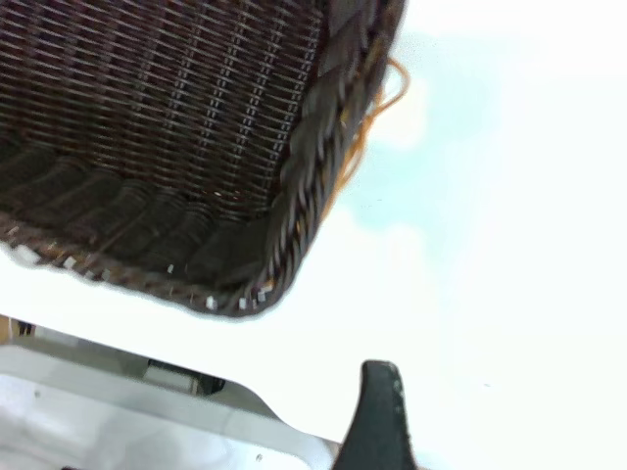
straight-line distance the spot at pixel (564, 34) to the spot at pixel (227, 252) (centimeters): 25.4
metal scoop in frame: 0.
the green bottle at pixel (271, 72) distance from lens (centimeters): Not found.
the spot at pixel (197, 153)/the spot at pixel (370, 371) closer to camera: spot at pixel (370, 371)
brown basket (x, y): (328, 127)
